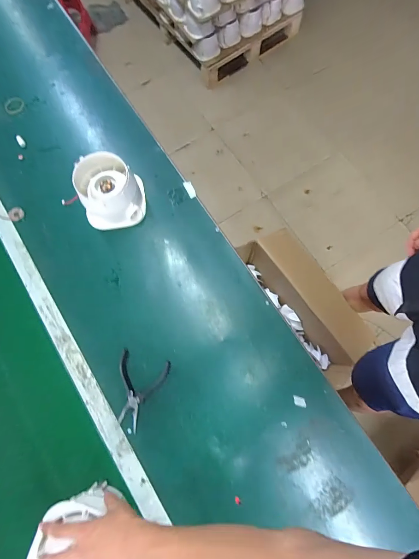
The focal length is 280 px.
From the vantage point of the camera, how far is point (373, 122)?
7.021ft

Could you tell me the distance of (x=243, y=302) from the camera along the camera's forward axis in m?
0.624

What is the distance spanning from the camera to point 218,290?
0.629 m

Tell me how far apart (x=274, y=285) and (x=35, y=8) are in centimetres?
114.6

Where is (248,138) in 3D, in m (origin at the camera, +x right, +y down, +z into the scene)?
(0.241, -0.865, 1.763)

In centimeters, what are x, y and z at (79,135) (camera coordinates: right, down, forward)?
(-32.6, -35.9, 72.8)

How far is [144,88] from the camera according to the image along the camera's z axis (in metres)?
1.681

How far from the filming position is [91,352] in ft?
1.940

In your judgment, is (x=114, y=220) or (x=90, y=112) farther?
(x=90, y=112)

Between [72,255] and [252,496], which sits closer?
[252,496]

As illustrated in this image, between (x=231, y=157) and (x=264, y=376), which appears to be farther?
(x=231, y=157)

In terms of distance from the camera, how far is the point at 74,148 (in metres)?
0.710

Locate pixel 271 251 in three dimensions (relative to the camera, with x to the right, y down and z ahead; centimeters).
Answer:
(22.0, -9.8, 100.4)

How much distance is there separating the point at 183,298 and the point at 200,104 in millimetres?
1603

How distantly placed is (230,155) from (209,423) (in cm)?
151.8

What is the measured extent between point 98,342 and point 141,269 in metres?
0.180

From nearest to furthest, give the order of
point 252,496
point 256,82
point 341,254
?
1. point 252,496
2. point 341,254
3. point 256,82

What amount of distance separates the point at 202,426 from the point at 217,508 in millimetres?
145

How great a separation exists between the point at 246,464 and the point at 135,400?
25.4 centimetres

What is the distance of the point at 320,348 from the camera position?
1.095 metres

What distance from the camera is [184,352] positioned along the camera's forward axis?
0.603 m

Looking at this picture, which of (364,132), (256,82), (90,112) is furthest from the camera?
(364,132)

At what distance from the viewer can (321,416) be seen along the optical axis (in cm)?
56.2
